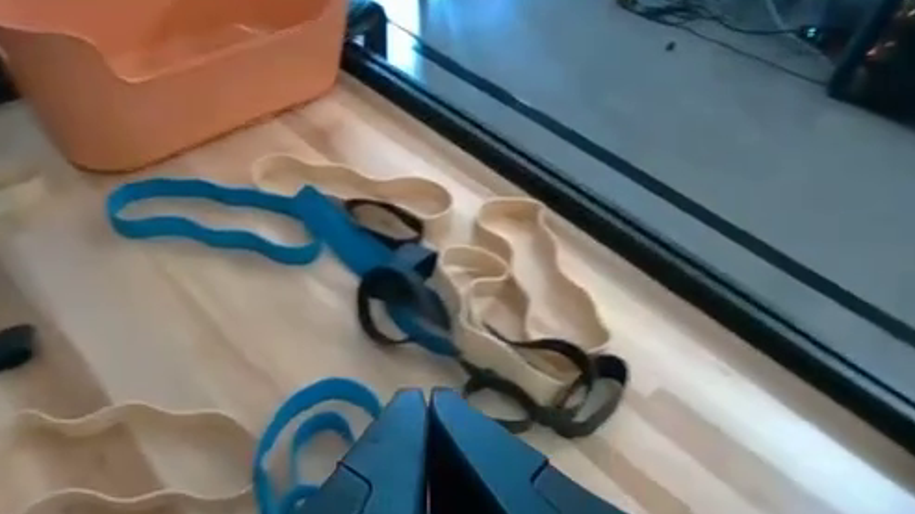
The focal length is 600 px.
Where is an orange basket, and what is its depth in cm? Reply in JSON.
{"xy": [130, 108], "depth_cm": 41.0}
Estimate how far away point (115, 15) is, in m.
0.528
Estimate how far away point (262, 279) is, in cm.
38.7
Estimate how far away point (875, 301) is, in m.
1.627
